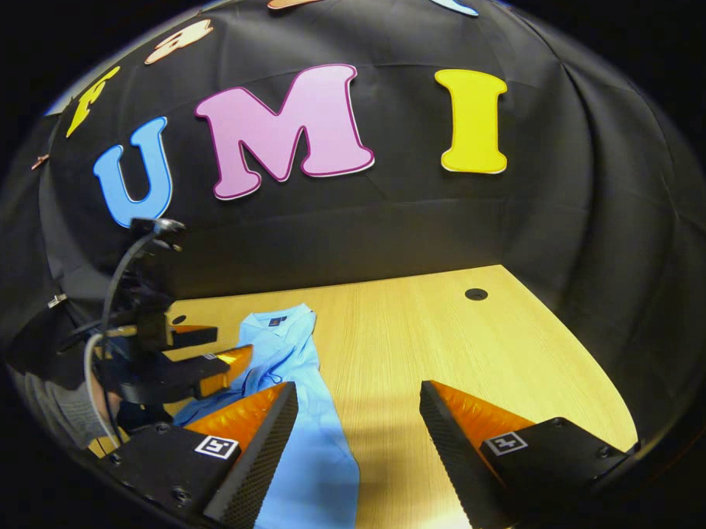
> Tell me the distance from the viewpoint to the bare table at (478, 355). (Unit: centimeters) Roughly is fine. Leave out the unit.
31
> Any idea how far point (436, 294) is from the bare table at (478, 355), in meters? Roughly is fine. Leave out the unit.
0.21
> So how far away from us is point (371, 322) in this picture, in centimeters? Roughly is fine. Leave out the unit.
46
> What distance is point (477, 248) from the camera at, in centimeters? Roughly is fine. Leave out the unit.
59
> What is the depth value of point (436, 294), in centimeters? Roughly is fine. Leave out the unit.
51
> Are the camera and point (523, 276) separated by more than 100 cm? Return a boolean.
False
